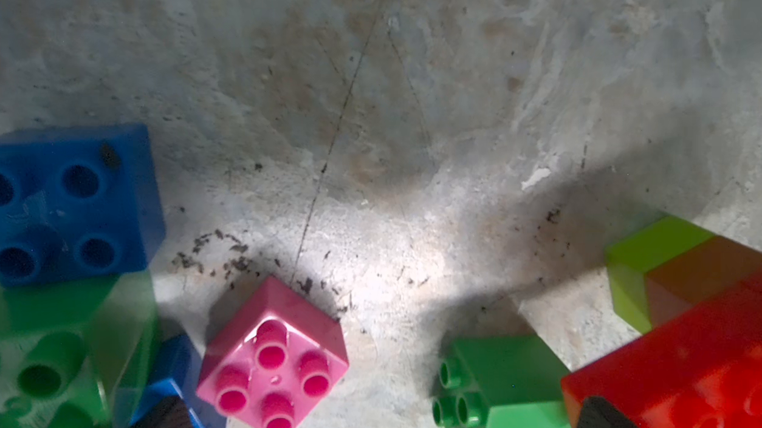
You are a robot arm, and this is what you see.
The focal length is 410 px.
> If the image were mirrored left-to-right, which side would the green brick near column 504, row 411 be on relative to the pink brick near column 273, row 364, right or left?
left
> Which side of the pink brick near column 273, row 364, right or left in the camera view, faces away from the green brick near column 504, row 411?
left
